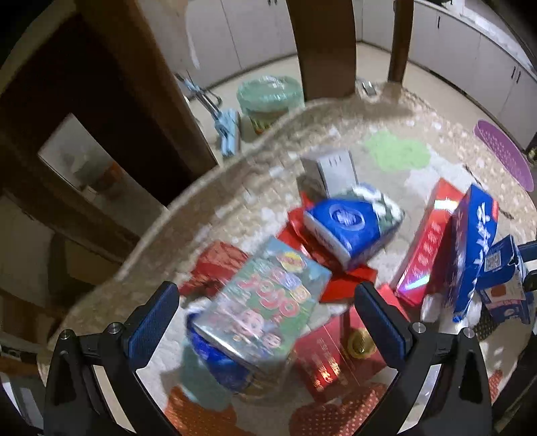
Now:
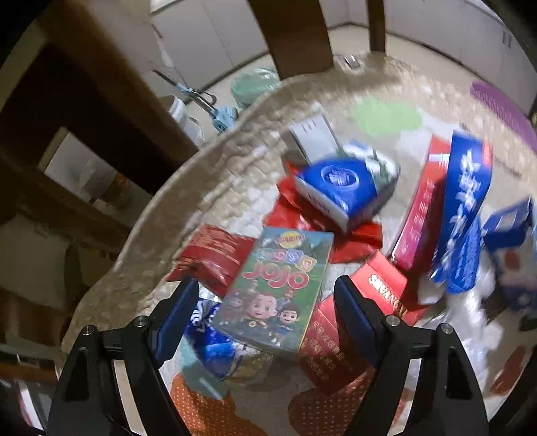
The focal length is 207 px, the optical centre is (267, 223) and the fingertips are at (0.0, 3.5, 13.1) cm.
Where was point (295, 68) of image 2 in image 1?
[319, 90]
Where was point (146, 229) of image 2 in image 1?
[157, 241]
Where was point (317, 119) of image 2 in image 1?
[343, 154]
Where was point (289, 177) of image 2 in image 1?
[300, 207]
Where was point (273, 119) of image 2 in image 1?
[292, 140]
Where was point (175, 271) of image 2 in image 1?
[185, 286]
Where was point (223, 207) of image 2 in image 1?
[234, 223]
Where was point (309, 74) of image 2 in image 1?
[332, 98]
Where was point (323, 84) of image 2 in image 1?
[343, 110]
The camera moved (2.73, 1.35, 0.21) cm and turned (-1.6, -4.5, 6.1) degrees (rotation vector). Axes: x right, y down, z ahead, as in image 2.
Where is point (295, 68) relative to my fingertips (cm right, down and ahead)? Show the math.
In image 1: (319, 90)
Lens distortion: too large to triangulate
Depth: about 18.3 cm
Right of the camera: about 3.2 cm
Down from the camera: about -17.4 cm
From the fingertips = (right, down, depth) - fingertips = (3.2, -17.4, 18.3) - (0.0, 3.5, 13.1) = (3.2, -20.9, 5.2) cm
Between the fingers? no
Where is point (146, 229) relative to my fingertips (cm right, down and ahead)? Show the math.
In image 1: (157, 241)
Lens distortion: too large to triangulate
Depth: about 15.4 cm
Right of the camera: about -10.2 cm
Down from the camera: about 0.5 cm
From the fingertips = (right, down, depth) - fingertips = (-10.2, 0.5, 15.4) - (0.0, 3.5, 13.1) = (-10.2, -3.0, 2.3) cm
Between the fingers? no
